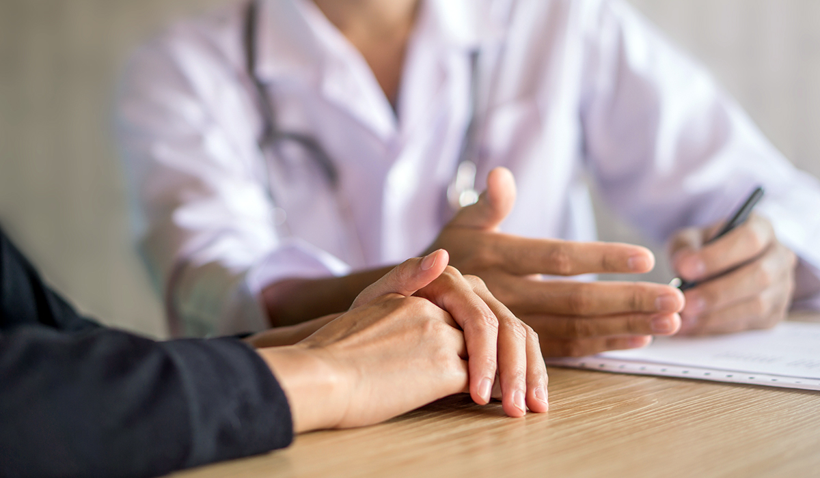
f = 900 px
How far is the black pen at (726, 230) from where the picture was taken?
0.80 m
